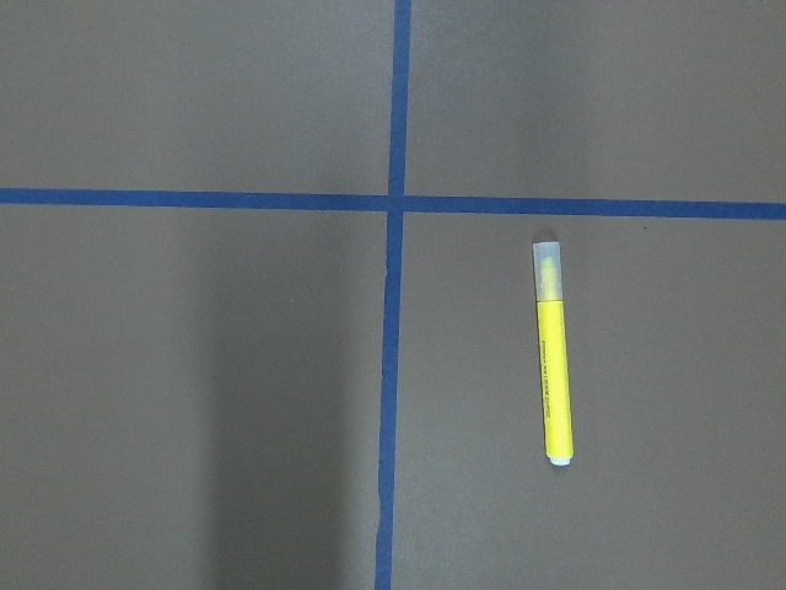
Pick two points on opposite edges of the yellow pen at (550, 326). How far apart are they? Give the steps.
Actual span ≈ 13.3 cm
Edge pixels: (545, 243), (560, 465)
Span in pixels = √((560 − 545)² + (465 − 243)²) = 223 px
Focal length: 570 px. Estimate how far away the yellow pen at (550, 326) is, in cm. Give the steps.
Distance from the camera = focal length × actual span / span in pixels = 570 × 13.3 / 223 = 34.0 cm
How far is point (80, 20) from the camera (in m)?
0.37
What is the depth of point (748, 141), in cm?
34.5
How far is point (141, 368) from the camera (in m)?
0.36
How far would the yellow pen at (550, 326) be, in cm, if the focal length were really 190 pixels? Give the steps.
Distance from the camera = focal length × actual span / span in pixels = 190 × 13.3 / 223 = 11.3 cm
